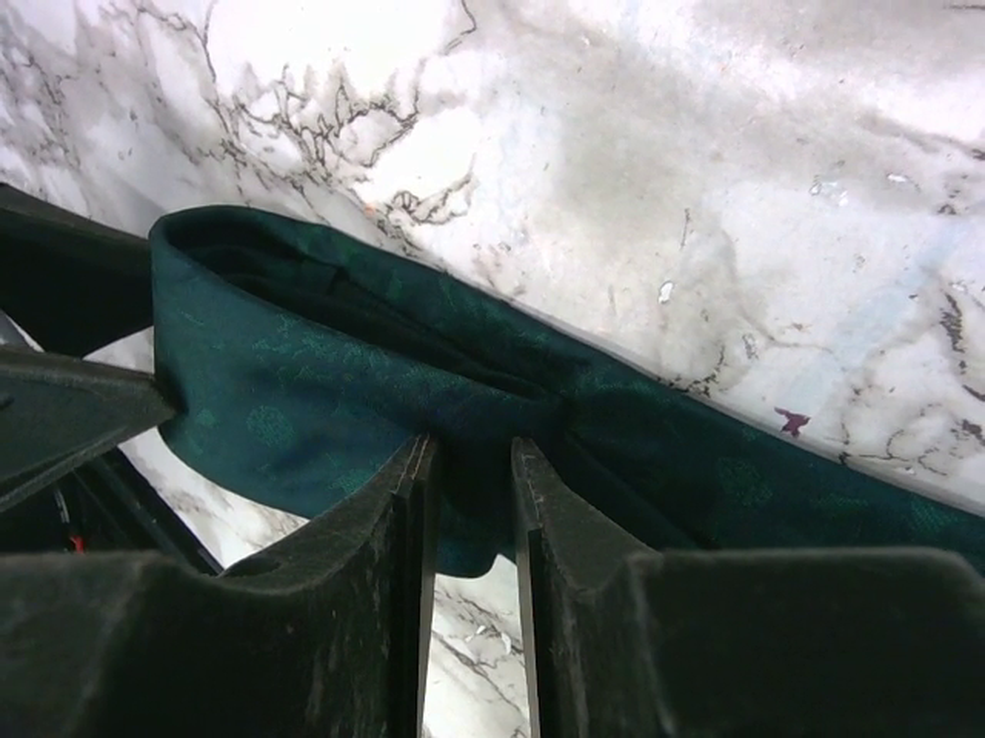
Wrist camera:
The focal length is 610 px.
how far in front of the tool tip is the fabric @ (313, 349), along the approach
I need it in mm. 17 millimetres
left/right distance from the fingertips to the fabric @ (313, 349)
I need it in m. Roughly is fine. left: 0.04 metres
